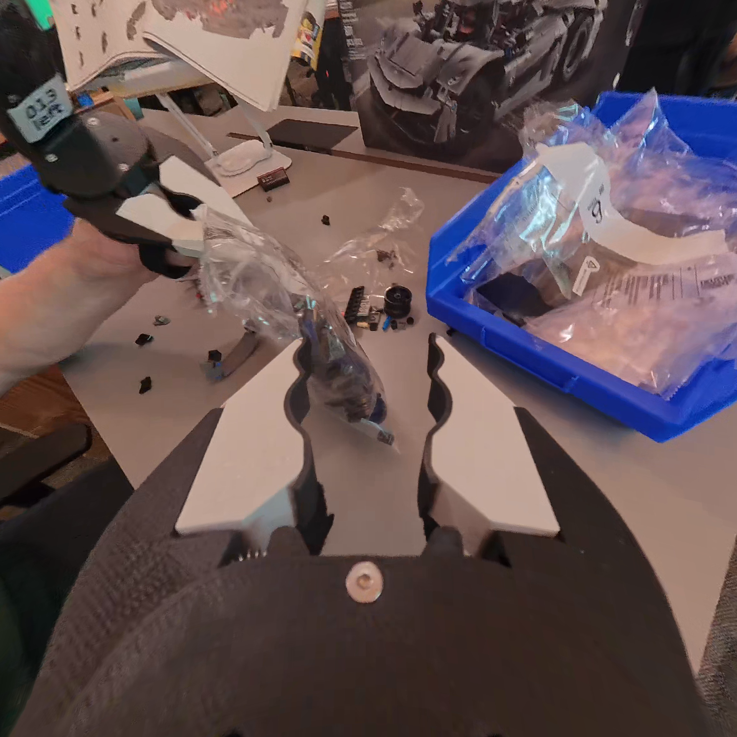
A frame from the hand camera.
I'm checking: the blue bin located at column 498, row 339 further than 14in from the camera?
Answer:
no
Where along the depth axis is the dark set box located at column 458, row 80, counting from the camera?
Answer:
41cm
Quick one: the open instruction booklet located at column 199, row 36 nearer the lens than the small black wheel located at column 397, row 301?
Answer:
no
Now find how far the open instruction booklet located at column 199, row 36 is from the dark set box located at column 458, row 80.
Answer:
38cm
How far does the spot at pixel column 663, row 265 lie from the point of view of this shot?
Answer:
25cm
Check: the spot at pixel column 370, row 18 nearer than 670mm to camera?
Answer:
yes
